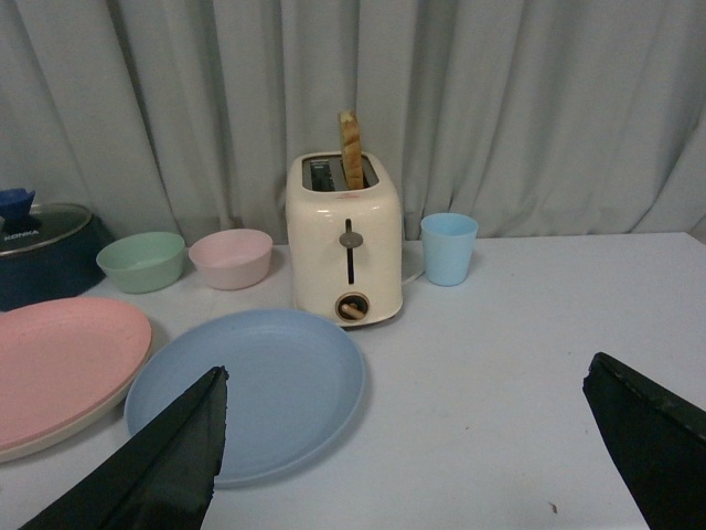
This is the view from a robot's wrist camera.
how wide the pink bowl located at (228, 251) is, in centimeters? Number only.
11.3

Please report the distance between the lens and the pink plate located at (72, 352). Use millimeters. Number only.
505

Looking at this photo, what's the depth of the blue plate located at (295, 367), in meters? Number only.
0.476

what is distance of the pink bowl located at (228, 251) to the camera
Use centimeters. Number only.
68.0

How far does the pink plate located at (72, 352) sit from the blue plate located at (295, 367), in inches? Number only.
10.4

